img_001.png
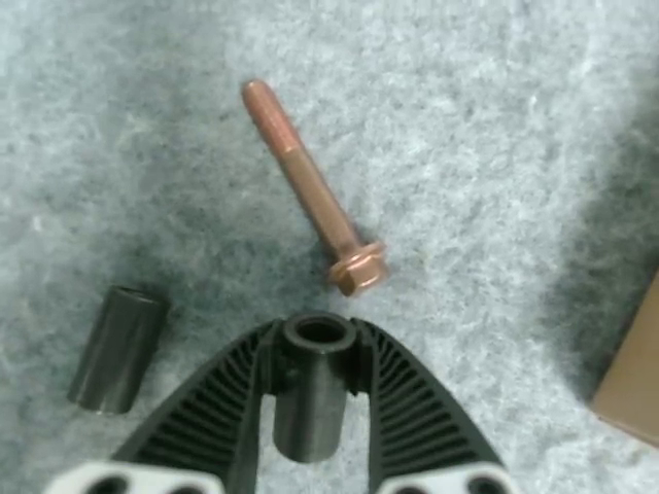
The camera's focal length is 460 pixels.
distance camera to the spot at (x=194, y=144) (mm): 148
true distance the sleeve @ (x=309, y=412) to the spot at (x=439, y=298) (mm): 52
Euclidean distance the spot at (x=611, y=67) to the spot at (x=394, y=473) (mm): 140
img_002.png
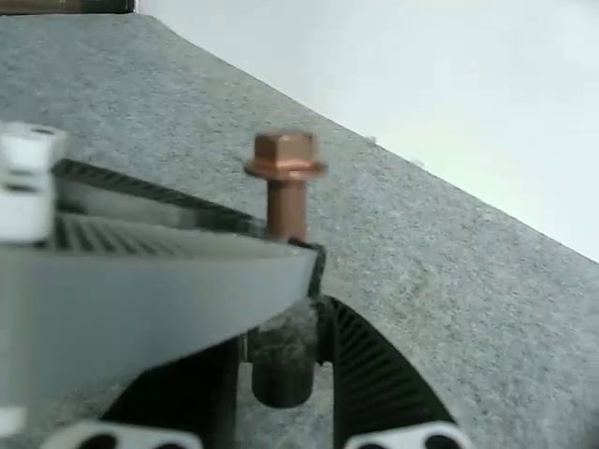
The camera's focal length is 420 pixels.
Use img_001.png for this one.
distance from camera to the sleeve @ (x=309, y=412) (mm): 110
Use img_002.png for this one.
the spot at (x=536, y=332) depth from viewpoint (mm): 305
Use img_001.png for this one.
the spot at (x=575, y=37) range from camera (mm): 149
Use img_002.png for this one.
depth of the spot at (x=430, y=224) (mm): 390
